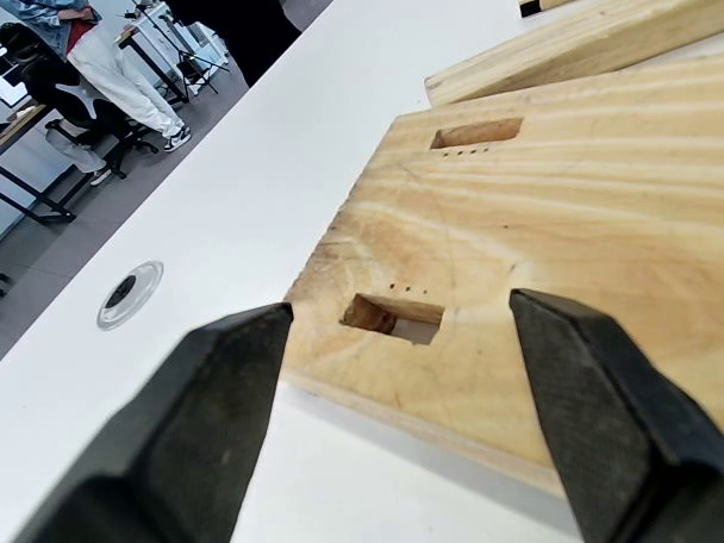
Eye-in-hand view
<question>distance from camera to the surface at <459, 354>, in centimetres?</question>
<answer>about 10.1 cm</answer>
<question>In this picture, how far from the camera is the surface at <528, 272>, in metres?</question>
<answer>about 0.107 m</answer>
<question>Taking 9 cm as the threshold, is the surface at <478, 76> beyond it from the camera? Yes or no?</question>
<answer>yes</answer>
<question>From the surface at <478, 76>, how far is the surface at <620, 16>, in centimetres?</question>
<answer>about 7.2 cm</answer>
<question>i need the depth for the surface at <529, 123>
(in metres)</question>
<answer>about 0.152 m</answer>
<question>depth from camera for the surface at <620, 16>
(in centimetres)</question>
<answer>about 18.1 cm</answer>
